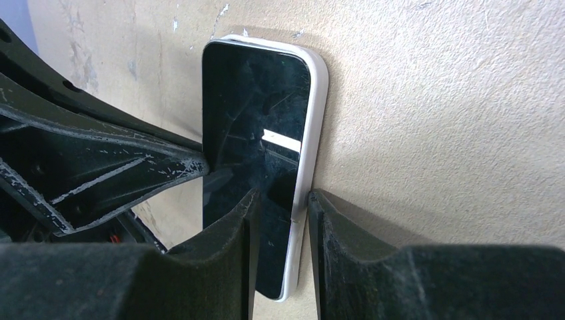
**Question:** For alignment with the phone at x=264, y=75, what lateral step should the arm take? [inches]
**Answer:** left 0.4 inches

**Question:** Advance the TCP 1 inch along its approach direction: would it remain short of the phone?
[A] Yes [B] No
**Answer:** [A] Yes

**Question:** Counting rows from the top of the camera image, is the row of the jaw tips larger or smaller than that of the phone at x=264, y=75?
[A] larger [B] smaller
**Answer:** [A] larger

